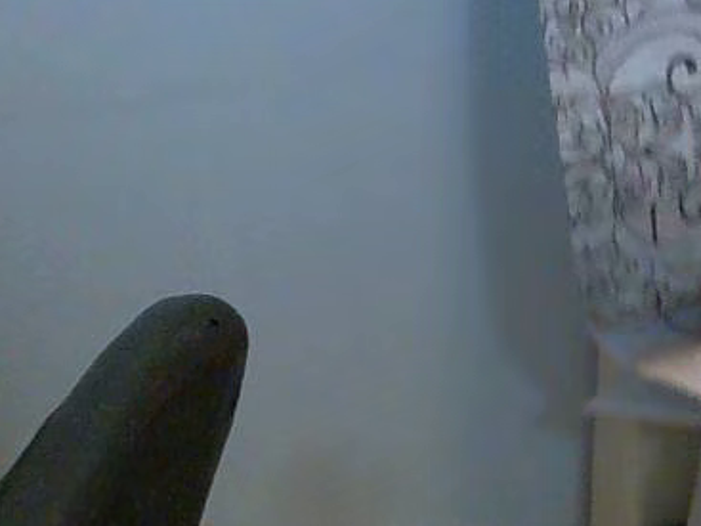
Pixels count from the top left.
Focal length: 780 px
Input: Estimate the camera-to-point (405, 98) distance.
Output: Around 62.6 centimetres
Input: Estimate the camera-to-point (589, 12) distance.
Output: Around 43.0 centimetres
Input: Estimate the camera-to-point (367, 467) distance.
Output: Around 80.2 centimetres
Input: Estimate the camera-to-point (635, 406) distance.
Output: Around 52.8 centimetres
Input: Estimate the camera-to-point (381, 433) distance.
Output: Around 78.6 centimetres
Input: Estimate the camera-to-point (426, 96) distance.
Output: Around 62.4 centimetres
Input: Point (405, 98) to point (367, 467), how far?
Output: Around 38.9 centimetres
